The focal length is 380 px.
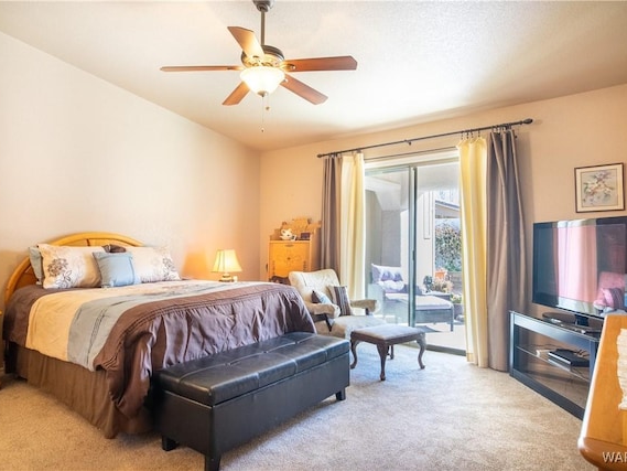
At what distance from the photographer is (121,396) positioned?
6.59 ft

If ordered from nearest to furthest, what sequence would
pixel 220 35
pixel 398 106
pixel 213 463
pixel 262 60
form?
pixel 213 463 → pixel 262 60 → pixel 220 35 → pixel 398 106

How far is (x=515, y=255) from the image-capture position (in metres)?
3.68

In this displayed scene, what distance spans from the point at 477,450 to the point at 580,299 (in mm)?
1530

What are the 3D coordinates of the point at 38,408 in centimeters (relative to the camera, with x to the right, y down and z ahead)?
(-188, 118, 256)

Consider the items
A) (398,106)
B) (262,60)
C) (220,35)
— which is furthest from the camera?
(398,106)

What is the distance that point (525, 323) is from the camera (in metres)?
3.23

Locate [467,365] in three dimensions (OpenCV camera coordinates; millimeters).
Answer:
(1540, 1298, 3757)

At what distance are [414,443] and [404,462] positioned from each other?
0.72 feet

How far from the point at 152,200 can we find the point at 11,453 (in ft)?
9.18

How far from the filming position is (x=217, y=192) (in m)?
5.15

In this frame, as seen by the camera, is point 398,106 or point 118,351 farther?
point 398,106

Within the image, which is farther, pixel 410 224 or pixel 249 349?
pixel 410 224

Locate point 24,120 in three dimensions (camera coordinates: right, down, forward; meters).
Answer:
(-2.50, -0.99, 3.24)

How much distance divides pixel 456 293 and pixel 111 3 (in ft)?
13.7

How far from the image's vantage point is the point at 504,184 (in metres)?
3.66

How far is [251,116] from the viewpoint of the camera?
4485 mm

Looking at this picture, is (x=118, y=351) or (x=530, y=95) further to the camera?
(x=530, y=95)

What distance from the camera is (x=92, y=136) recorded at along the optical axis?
3.72 m

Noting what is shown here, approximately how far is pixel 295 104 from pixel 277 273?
86.3 inches

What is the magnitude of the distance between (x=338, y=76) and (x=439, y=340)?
310 cm

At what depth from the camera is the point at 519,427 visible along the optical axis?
243cm

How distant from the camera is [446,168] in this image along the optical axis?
4.44 metres
